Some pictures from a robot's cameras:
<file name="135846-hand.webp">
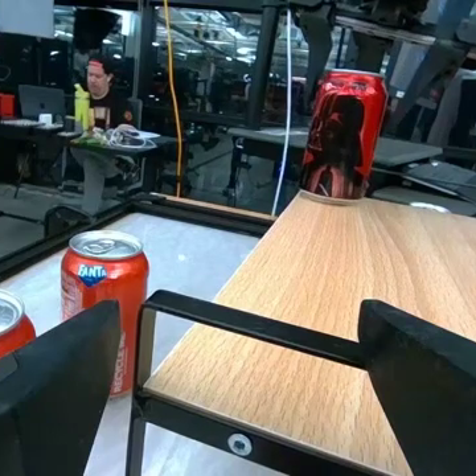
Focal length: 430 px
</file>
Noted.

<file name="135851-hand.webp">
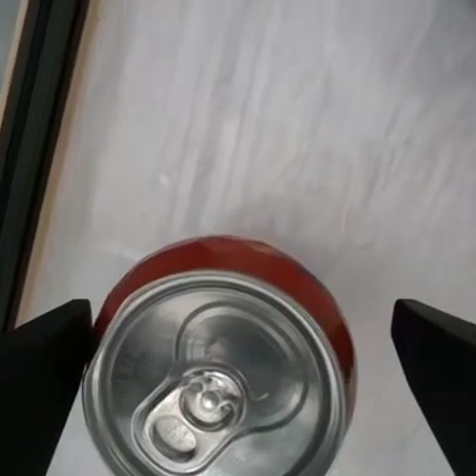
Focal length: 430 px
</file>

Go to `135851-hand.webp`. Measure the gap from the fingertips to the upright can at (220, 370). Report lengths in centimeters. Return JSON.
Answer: {"estimate_cm": 1.7}
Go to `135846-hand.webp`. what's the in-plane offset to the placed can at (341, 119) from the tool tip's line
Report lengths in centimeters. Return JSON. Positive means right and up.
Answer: {"right_cm": 12.0, "up_cm": 2.7}
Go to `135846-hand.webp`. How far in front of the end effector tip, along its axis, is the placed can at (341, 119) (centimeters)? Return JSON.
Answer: {"estimate_cm": 31.0}
